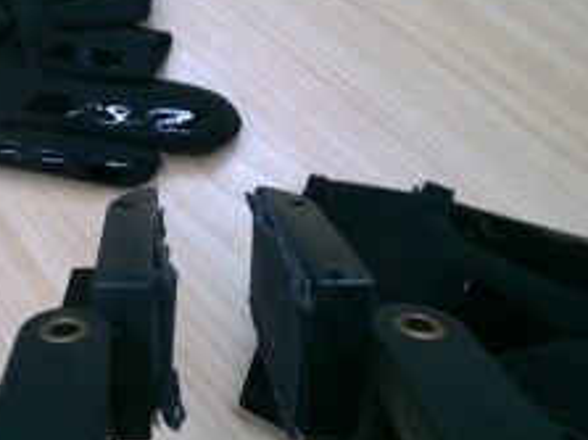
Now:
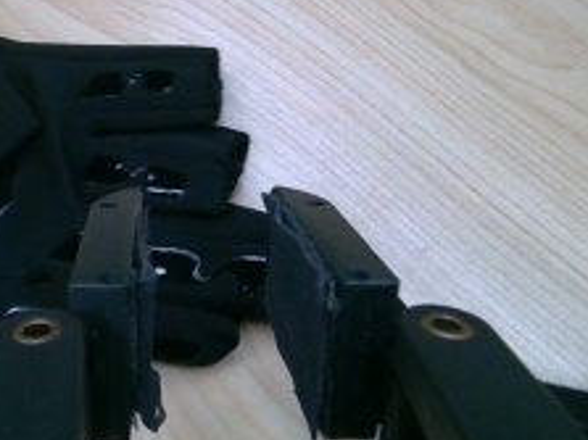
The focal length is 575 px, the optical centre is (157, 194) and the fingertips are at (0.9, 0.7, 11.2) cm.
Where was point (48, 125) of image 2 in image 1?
[18, 22]
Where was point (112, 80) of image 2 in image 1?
out of view
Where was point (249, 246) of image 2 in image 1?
[167, 102]
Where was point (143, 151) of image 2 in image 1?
[91, 40]
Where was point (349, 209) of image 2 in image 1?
[245, 87]
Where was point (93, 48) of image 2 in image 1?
out of view
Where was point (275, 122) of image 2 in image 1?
[192, 28]
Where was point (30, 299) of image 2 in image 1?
[6, 139]
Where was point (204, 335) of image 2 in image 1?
[132, 161]
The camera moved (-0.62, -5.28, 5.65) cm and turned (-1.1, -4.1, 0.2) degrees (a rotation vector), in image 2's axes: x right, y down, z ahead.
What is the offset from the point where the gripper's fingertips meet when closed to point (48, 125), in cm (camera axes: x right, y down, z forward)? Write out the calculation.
In image 1: (18, 22)
Lens distortion: small
Corrected for the turn = (18, 22) rotated by (1.1, 4.1, -0.2) degrees = (60, 13)
Shift in y = 13 - 125 = -112 px
Pixels from centre = 13 - 194 = -181 px
Depth = (focal length * move down - pixels from centre * move ahead) / shift = (575 * (-5.28) - (-181) * 5.65) / (-112) = (-3036 - (-1022.65)) / (-112) = -2013.35 / (-112) = 18.0 cm
Right of the camera = (x - centre x) * depth / focal length = (48 - 157) * 18.0 / 575 = -3.4 cm
Down from the camera = (y - centre y) * depth / focal length = (125 - 194) * 18.0 / 575 = -2.2 cm
From the fingertips = (right, down, depth) - fingertips = (-3.4, -2.2, 18.0) - (0.9, 0.7, 11.2) = (-4.3, -2.9, 6.8) cm
Between the fingers? no
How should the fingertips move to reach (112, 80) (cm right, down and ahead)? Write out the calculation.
In image 1: out of view, so can't triangulate
Estimated depth ~ 18.4 cm
Right of the camera = (x - centre x) * depth / focal length = (112 - 157) * 18.4 / 575 = -1.4 cm
Down from the camera = (y - centre y) * depth / focal length = (80 - 194) * 18.4 / 575 = -3.6 cm
From the fingertips = (right, down, depth) - fingertips = (-1.4, -3.6, 18.4) - (0.9, 0.7, 11.2) = (-2.3, -4.3, 7.2) cm
Between the fingers? no
